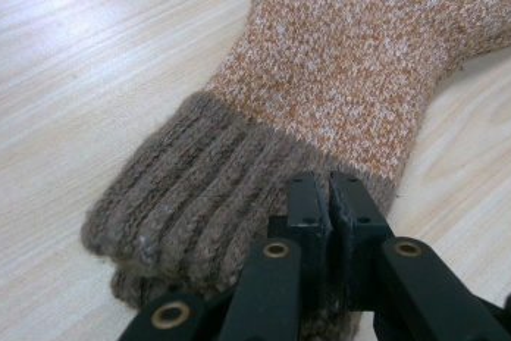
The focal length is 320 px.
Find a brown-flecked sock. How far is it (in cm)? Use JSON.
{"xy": [310, 102], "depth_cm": 13.4}
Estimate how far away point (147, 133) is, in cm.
14.3
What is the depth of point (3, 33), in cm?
16.0
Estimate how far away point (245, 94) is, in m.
0.125
